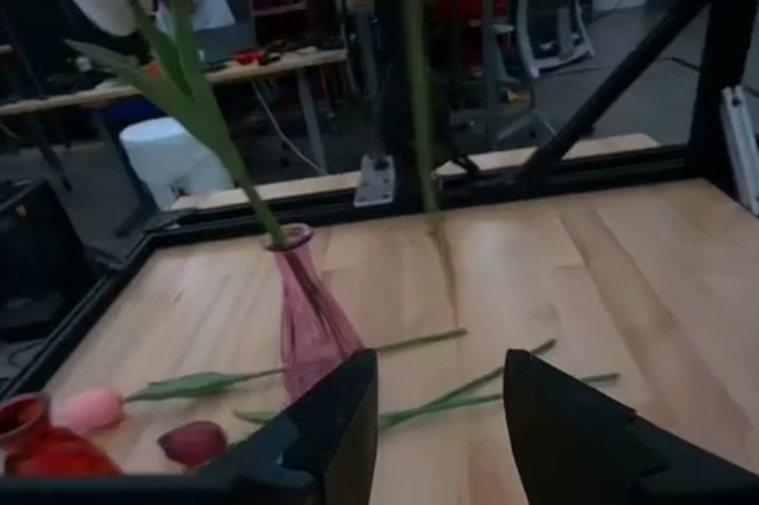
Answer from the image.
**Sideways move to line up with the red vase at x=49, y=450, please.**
0.215m to the left

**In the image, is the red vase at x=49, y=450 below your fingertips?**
Yes

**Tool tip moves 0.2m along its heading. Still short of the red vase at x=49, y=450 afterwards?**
No

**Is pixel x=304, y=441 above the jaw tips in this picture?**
No

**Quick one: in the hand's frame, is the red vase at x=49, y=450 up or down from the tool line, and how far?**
0.133m down

